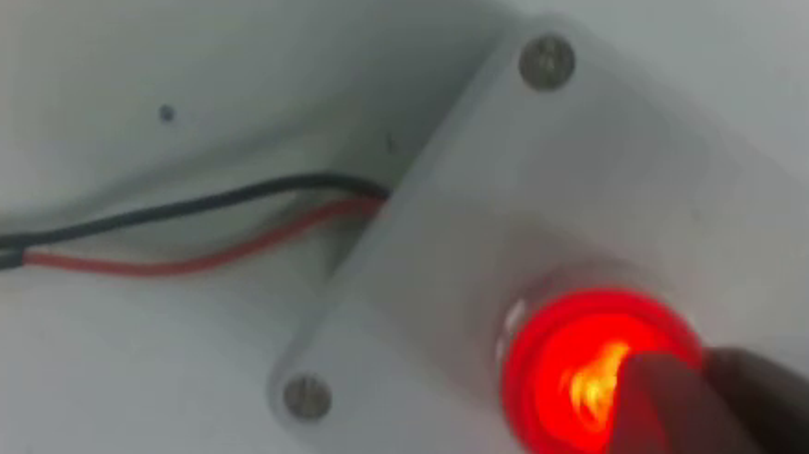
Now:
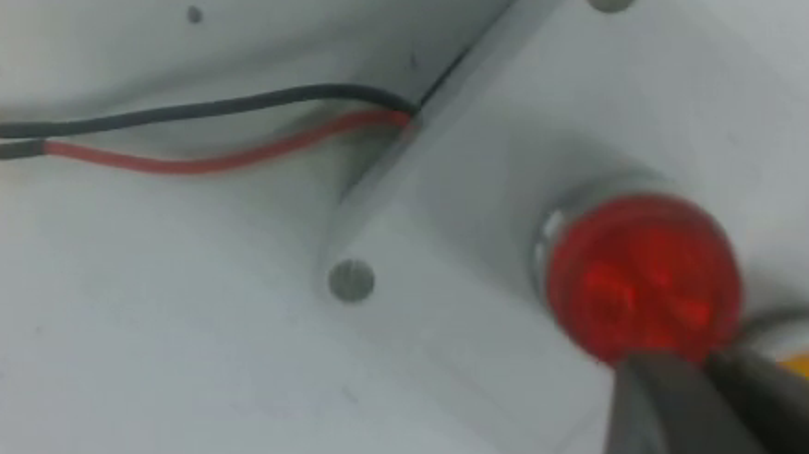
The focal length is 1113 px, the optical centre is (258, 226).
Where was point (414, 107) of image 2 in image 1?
[388, 194]
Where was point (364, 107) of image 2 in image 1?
[342, 196]
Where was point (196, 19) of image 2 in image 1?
[169, 117]
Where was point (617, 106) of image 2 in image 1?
[571, 189]
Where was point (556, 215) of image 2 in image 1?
[518, 310]
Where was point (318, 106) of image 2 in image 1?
[297, 197]
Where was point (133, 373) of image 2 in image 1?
out of view
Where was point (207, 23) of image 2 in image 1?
[180, 120]
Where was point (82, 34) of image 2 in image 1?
[53, 141]
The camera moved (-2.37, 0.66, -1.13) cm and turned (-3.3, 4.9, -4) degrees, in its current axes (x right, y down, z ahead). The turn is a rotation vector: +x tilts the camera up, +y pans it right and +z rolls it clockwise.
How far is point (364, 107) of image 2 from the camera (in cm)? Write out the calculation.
Same point in image 1: (342, 196)
Lens distortion: small
With the camera's turn undone = (342, 196) rotated by (3.3, -4.9, 4) degrees = (251, 134)
Parallax in x = 251 − 364 = -113 px
Pixels from centre = 251 − 258 = -7 px
Depth = (focal length × move right − pixels from centre × move ahead) / parallax = (1113 × (-2.37) − (-7) × (-1.13)) / (-113) = (-2637.81 − 7.91) / (-113) = -2645.72 / (-113) = 23.4 cm
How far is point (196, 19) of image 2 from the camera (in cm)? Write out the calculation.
Same point in image 1: (169, 117)
Lens distortion: small
With the camera's turn undone = (169, 117) rotated by (3.3, -4.9, 4) degrees = (82, 41)
Parallax in x = 82 − 196 = -114 px
Pixels from centre = 82 − 258 = -176 px
Depth = (focal length × move right − pixels from centre × move ahead) / parallax = (1113 × (-2.37) − (-176) × (-1.13)) / (-114) = (-2637.81 − 198.88) / (-114) = -2836.69 / (-114) = 24.9 cm
